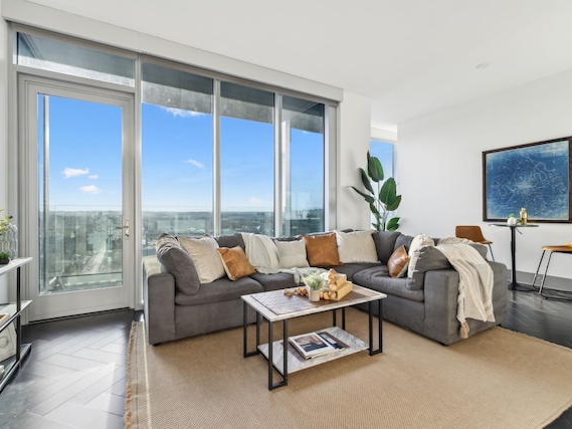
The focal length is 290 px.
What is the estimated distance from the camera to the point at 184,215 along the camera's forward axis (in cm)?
358

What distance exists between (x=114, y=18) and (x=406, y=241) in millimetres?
3976

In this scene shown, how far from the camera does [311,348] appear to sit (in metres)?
2.02

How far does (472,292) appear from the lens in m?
2.37

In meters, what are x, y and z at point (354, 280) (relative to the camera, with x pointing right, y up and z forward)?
(0.76, -0.74, 3.24)

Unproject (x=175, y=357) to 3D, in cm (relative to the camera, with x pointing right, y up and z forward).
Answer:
(-83, -107, 212)

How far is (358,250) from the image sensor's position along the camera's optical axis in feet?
12.2

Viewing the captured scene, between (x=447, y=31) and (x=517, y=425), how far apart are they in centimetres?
353

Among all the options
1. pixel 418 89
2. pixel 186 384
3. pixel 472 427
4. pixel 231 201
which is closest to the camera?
pixel 472 427

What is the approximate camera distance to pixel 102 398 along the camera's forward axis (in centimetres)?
166

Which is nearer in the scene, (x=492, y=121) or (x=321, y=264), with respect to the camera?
(x=321, y=264)

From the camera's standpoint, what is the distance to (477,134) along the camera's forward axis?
17.3 ft

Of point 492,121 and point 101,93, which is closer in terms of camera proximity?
point 101,93

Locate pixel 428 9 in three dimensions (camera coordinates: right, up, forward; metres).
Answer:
(1.36, 1.96, 2.79)

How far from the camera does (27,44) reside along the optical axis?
275 cm

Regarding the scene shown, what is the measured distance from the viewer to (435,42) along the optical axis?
3382 millimetres

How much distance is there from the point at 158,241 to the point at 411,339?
2.46 metres

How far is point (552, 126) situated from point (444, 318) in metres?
4.00

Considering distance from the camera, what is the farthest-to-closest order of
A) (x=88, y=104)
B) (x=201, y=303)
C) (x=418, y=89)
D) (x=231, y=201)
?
(x=418, y=89) → (x=231, y=201) → (x=88, y=104) → (x=201, y=303)

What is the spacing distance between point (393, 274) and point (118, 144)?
130 inches

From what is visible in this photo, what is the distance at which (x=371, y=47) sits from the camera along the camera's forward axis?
347 cm

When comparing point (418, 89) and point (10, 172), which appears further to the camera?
point (418, 89)

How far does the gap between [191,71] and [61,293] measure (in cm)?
287
